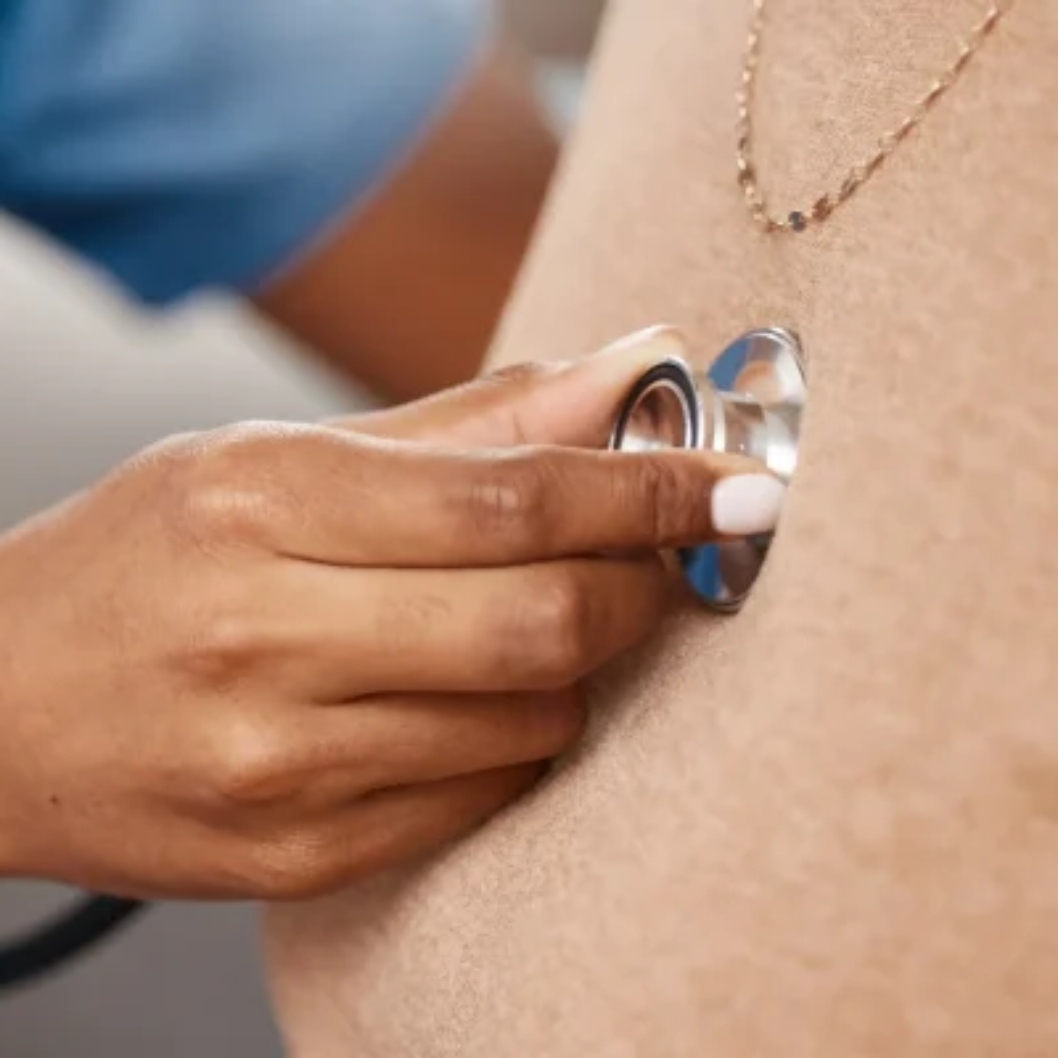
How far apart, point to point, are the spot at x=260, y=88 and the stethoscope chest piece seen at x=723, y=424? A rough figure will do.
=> 283 millimeters
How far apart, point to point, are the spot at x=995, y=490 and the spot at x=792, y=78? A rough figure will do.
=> 85 millimeters
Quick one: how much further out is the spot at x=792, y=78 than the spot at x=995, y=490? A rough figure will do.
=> 57 millimeters
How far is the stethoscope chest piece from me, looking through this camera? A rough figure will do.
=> 407 millimeters
